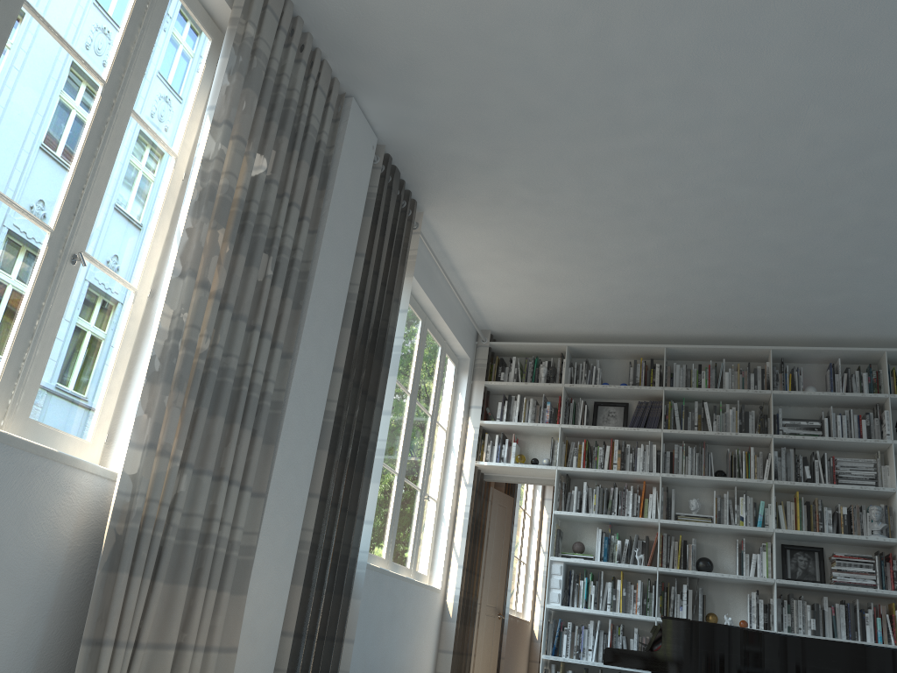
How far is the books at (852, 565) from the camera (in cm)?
580.4
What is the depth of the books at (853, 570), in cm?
578.8
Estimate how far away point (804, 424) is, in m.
6.28
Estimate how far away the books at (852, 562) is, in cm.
581.3
